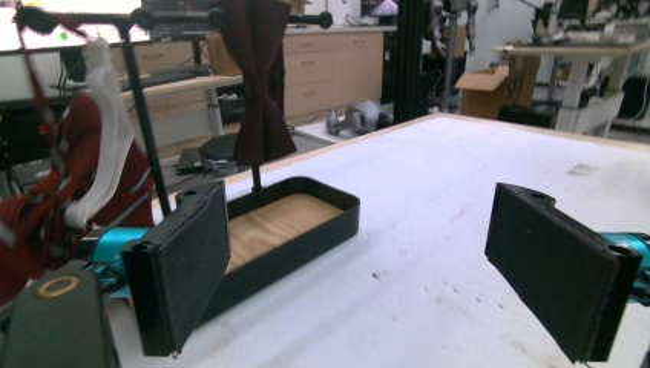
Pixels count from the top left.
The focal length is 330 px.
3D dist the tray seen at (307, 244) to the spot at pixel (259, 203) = 97 millimeters.
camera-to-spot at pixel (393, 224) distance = 327 millimeters.
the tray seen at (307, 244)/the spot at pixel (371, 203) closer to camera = The tray seen at (307, 244).
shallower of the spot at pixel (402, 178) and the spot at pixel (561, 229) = The spot at pixel (561, 229).
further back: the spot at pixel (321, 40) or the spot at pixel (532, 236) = The spot at pixel (321, 40).
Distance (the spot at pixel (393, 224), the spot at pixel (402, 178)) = 113 millimeters.
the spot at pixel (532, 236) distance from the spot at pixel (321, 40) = 3157 millimeters.
